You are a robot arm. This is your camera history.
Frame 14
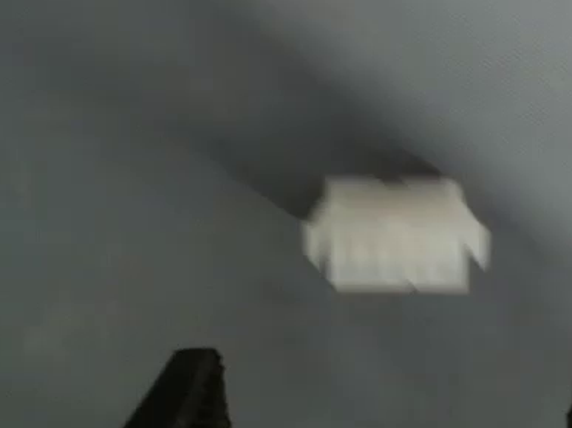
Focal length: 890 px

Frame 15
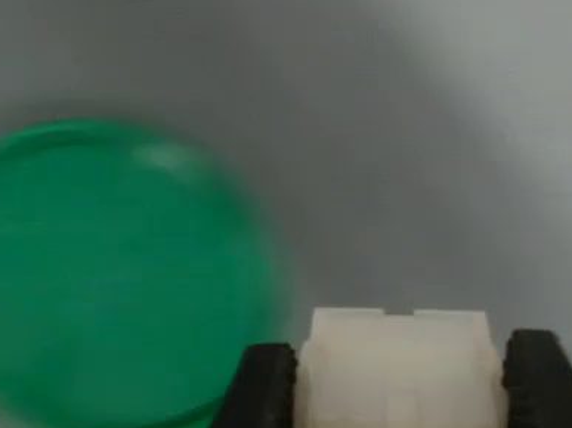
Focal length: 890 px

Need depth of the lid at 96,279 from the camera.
0.223 m or so.
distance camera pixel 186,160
The depth is 0.210 m.
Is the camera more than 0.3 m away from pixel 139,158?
Nope.
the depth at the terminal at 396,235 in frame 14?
The depth is 0.149 m.
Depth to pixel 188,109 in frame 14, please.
Estimated at 0.162 m.
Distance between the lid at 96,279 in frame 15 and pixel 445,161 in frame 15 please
Close to 0.089 m.
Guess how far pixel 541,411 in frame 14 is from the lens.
Around 0.180 m.
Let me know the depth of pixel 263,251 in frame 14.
The depth is 0.171 m.
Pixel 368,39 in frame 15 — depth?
Depth: 0.195 m.
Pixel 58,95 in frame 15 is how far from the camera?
I'd say 0.206 m.
